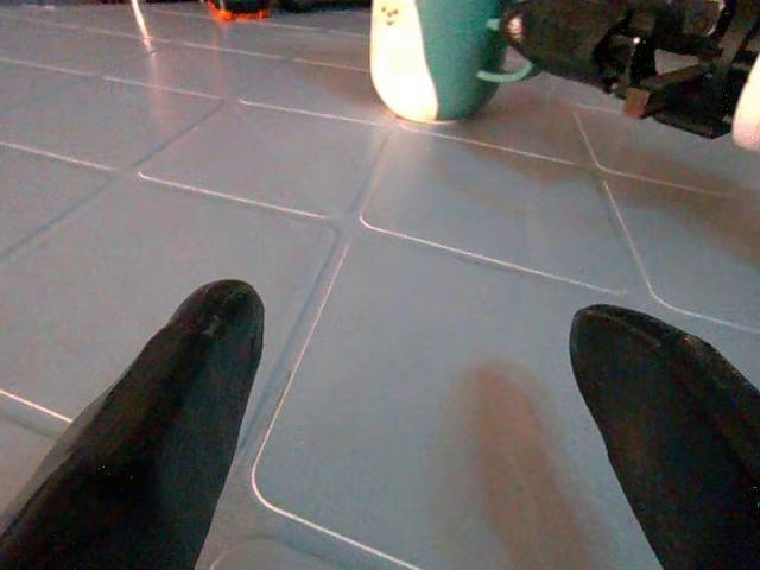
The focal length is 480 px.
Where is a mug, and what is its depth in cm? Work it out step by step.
Pixel: (434, 59)
Endpoints: (371, 61), (502, 61)
Apparent size = 502 - 371 = 131 px
Actual size ≈ 7.0 cm
Distance = focal length * actual size / apparent size = 480 * 7.0 / 131 = 25.6 cm
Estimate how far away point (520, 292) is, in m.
0.156
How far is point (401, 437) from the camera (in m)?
0.110
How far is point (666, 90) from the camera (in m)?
0.172
